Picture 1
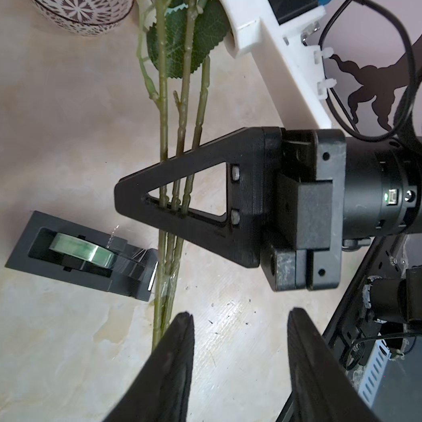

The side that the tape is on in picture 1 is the left.
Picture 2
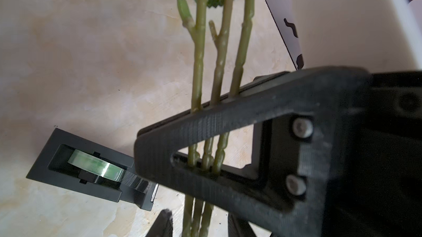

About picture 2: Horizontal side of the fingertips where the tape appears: left
